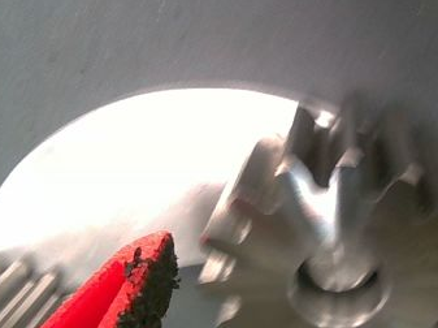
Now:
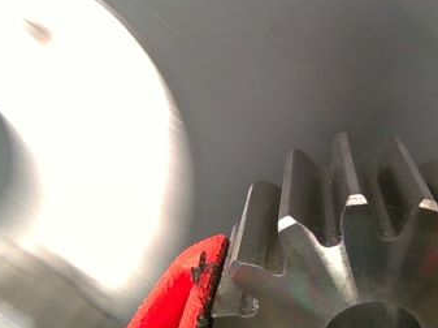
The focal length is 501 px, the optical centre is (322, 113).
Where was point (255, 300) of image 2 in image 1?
moved
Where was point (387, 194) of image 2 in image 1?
on the gripper
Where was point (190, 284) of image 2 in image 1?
on the gripper
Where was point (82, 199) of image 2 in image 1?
out of view
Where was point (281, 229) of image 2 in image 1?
on the gripper
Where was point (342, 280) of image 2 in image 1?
moved
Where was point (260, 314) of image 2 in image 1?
moved
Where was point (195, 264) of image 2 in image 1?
on the gripper
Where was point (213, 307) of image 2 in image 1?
on the gripper
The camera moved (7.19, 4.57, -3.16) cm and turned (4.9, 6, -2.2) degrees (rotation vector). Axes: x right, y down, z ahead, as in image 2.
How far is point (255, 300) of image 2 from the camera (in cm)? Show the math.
In image 1: it moved, so can't triangulate
Depth by eye ≈ 7.3 cm
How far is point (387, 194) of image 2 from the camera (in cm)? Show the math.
In image 1: it moves with the camera, so can't triangulate
Depth by eye ≈ 8.2 cm
